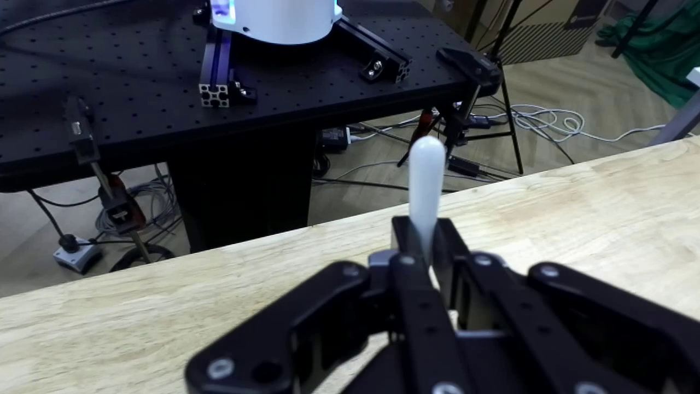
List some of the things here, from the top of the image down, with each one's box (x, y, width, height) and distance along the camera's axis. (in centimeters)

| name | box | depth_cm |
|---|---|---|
| green cloth | [596, 0, 104, 108] | 243.5 |
| black tripod | [463, 0, 61, 174] | 139.7 |
| cardboard box | [435, 0, 175, 64] | 222.7 |
| black bar clamp | [436, 47, 67, 50] | 58.6 |
| black bar clamp | [64, 96, 37, 69] | 38.5 |
| white cable | [488, 104, 177, 39] | 193.3 |
| black power adapter | [319, 126, 31, 27] | 154.1 |
| black bar clamp | [98, 174, 48, 61] | 44.2 |
| white power socket | [53, 237, 49, 38] | 108.3 |

